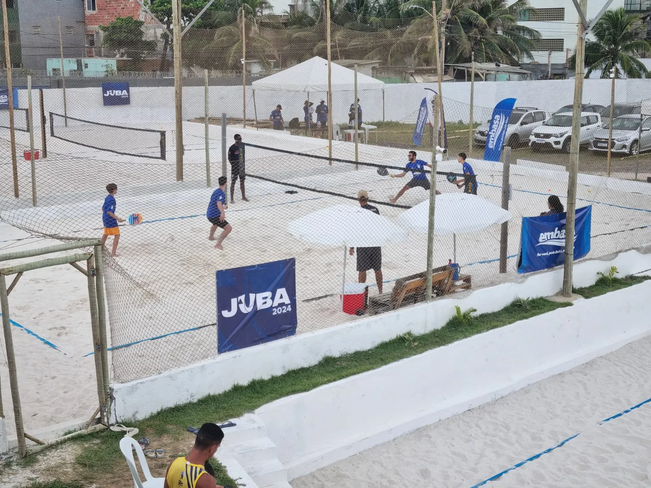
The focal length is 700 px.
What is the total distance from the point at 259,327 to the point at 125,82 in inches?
926

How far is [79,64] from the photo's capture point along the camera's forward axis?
110ft

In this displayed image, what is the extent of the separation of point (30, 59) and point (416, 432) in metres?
32.9

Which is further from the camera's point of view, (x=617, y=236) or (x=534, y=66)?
(x=534, y=66)

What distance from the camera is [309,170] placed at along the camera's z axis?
18266 millimetres

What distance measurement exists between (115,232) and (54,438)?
5443mm

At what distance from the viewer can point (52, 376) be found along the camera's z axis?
743cm

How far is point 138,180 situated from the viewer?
16781mm

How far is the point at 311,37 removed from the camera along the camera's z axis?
3062cm

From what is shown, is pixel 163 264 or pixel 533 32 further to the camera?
pixel 533 32

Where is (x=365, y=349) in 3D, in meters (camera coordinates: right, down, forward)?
(0.47, 1.23, 8.12)

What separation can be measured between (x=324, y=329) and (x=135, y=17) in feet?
118

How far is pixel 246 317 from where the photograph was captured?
7.34 meters

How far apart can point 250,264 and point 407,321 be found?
3521mm

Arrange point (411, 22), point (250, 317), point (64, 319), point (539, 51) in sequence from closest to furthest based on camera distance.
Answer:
point (250, 317)
point (64, 319)
point (411, 22)
point (539, 51)

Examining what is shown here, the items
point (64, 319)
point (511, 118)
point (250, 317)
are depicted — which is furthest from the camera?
point (511, 118)

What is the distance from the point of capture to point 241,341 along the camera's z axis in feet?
24.0

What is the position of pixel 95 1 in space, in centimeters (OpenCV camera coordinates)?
(-1297, -1366, 3922)

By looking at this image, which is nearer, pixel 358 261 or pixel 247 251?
pixel 358 261

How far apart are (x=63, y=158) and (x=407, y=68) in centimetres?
1692

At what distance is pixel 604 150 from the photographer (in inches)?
850

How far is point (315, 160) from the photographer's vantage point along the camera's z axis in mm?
19828

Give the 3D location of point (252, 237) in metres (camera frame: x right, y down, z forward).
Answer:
(-1.32, -0.12, 12.64)
